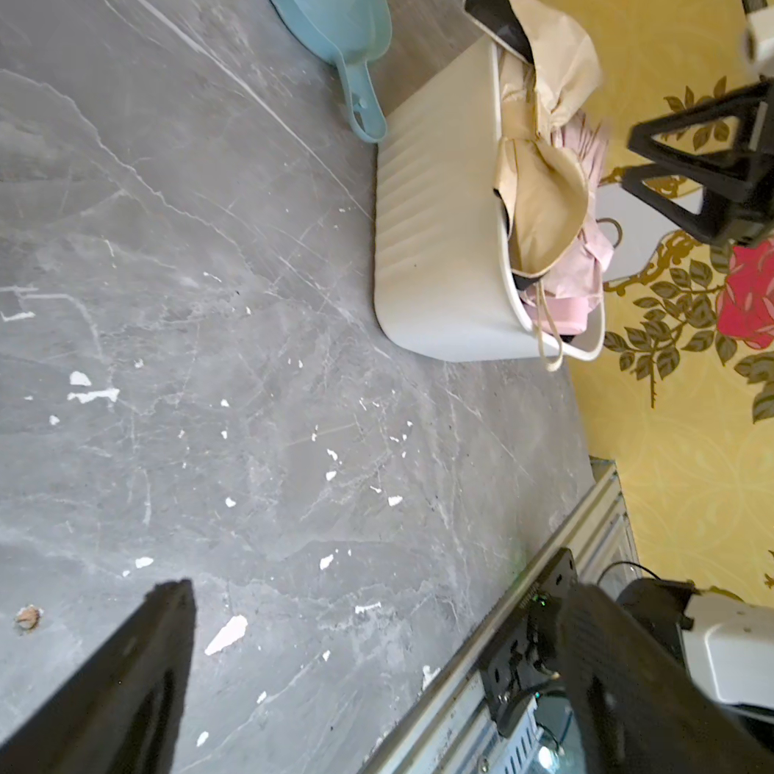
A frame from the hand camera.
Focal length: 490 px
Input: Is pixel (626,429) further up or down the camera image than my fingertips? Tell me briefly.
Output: Pixel (626,429) is further up in the camera image.
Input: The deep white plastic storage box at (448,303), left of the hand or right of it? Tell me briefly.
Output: Right, as far as I can tell.
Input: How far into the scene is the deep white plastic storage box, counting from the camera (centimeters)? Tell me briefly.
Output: Roughly 34.8 centimeters.
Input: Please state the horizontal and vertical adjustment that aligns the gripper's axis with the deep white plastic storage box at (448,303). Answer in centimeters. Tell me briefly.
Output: Shift 5.6 centimeters to the right and 5.2 centimeters down.
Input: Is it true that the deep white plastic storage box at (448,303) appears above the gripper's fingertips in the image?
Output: Yes.
